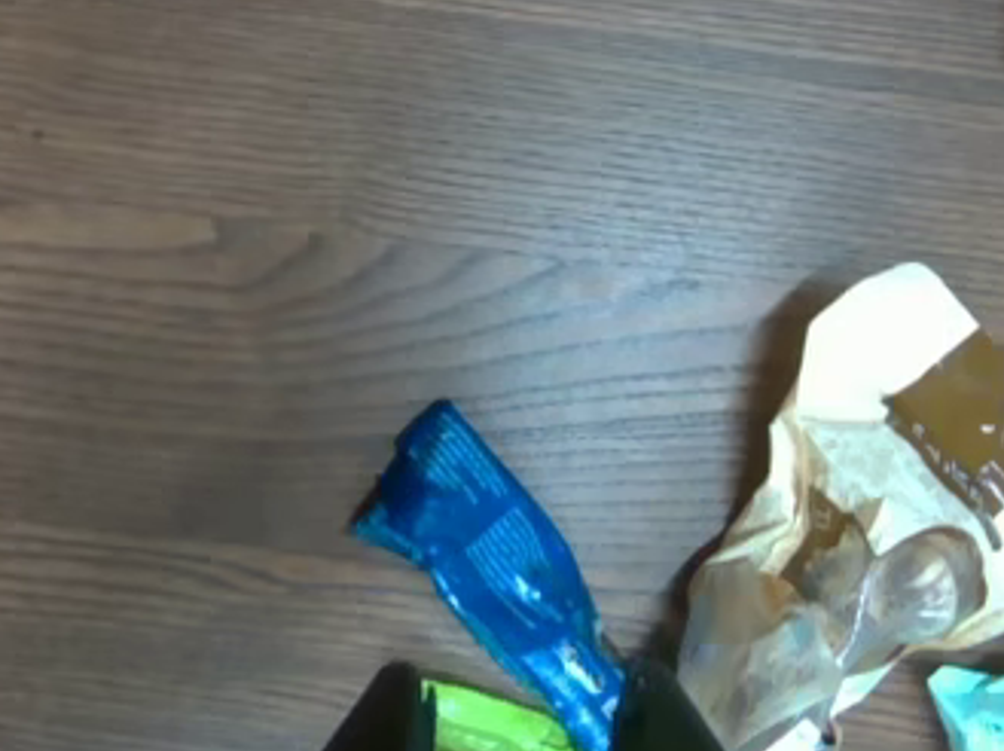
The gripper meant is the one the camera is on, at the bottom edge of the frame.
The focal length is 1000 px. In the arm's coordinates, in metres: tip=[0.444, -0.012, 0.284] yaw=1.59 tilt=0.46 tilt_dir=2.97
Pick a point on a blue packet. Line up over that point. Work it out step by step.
Blue packet: at (453, 514)
Spot straight below the gripper: (436, 452)
Gap right in the image ~ 0.006 m
Gap up in the image ~ -0.022 m
Image right, in the arm's axes = (cos(yaw), sin(yaw)) = (cos(1.59), sin(1.59)) = (-0.019, 1.000)
Image up, in the arm's axes = (-sin(yaw), cos(yaw)) = (-1.000, -0.019)
Move = gap right * image right + gap up * image up = 0.006 * (-0.019, 1.000) + (-0.022) * (-1.000, -0.019) = (0.022, 0.006) m
Goal = tip + move = (0.444, -0.012) + (0.022, 0.006) = (0.466, -0.006) m
Distance to move = sqrt(0.022**2 + 0.006**2) = 0.023 m
Lined up before the move (within 0.02 m)? 0.023 >= 0.02, so no
